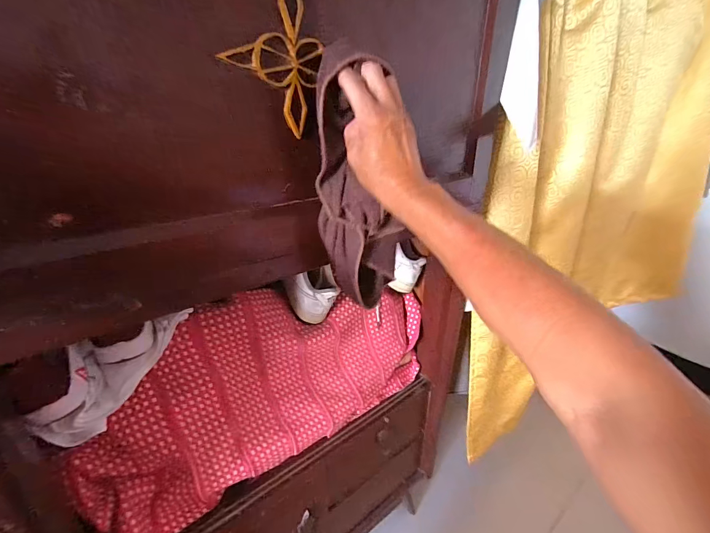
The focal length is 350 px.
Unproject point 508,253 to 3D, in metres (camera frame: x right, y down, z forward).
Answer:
(0.116, -0.010, 0.260)

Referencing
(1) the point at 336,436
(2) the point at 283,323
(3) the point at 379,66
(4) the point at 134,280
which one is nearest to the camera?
(3) the point at 379,66

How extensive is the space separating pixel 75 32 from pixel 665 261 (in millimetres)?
1745

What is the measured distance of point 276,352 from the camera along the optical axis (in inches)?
24.83

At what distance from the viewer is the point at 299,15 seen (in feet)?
1.080

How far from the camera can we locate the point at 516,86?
1.845ft

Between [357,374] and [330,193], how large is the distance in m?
0.466

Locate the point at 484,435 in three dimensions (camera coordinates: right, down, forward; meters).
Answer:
(0.379, 0.494, 1.013)

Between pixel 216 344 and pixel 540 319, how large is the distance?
0.491 meters

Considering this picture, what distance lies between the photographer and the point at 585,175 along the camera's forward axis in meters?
0.802

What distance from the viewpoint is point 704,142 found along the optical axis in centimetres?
121.4

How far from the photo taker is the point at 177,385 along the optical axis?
0.527 meters

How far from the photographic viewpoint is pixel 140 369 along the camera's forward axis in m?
0.497

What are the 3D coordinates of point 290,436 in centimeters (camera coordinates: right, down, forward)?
(-11.7, 30.6, 62.2)

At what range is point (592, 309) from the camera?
0.222m

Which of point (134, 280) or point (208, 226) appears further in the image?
point (208, 226)

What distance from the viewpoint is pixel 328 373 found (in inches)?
27.54

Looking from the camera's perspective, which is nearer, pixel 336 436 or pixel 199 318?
pixel 199 318

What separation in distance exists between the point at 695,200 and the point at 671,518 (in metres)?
1.662

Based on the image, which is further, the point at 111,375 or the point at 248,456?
the point at 248,456

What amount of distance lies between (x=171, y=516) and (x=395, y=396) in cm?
48.6

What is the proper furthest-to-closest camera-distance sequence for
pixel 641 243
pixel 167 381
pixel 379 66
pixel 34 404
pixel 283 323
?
pixel 641 243 → pixel 283 323 → pixel 167 381 → pixel 34 404 → pixel 379 66

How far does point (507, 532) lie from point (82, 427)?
3.572 ft
